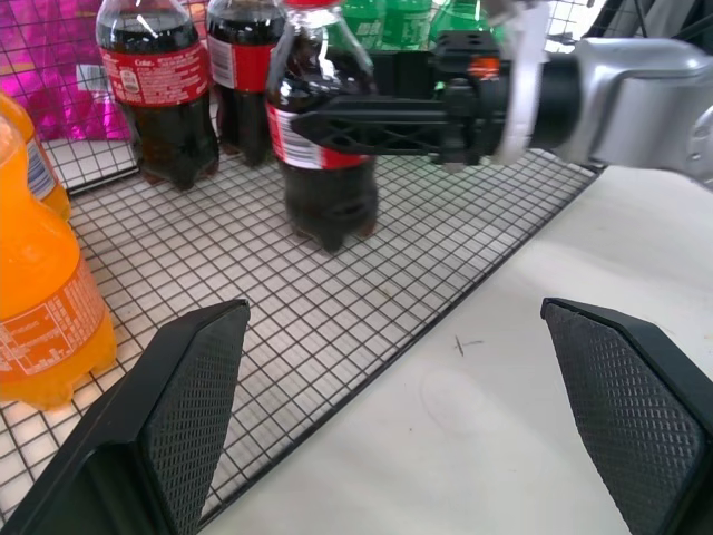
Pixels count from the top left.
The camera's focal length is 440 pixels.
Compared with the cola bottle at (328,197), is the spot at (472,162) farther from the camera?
No.
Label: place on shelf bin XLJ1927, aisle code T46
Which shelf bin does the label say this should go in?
The label says it should go in shelf bin XLJ1927.
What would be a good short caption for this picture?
Robot gripper handling a soda bottle
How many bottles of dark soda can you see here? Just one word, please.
Three
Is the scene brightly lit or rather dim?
The scene is brightly lit, with the white surface looking quite pale.
